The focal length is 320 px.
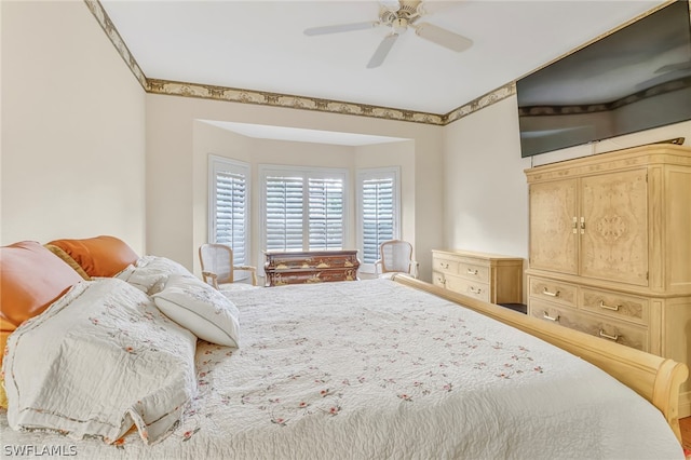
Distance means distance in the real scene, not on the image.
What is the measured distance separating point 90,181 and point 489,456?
261cm

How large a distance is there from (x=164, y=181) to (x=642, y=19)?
178 inches

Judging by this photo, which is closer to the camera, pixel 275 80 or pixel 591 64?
pixel 591 64

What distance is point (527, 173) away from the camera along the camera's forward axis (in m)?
2.88

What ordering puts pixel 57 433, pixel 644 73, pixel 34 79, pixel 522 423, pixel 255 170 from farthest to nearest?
pixel 255 170 > pixel 644 73 > pixel 34 79 > pixel 522 423 > pixel 57 433

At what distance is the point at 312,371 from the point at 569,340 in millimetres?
1124

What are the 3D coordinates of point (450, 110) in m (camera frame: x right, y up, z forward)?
(1.51, 1.71, 4.60)

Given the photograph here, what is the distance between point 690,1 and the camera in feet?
6.72

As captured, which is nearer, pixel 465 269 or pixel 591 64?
pixel 591 64

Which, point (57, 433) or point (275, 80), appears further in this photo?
point (275, 80)

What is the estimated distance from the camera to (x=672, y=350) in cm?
195

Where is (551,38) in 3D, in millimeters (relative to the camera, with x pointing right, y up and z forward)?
(1761, 1641, 2746)

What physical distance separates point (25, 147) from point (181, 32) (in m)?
1.77

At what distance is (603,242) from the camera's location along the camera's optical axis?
2.27 m

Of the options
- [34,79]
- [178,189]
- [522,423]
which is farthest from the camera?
[178,189]

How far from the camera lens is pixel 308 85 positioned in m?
3.77

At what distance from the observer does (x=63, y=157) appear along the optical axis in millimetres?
1789

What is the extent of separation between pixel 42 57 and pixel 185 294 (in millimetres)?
1430

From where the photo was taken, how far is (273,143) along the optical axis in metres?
4.71

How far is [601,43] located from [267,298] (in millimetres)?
3262

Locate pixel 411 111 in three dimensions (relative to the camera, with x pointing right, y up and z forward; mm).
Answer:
(962, 1712, 4645)

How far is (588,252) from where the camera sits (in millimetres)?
2365

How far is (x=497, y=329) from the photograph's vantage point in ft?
5.15
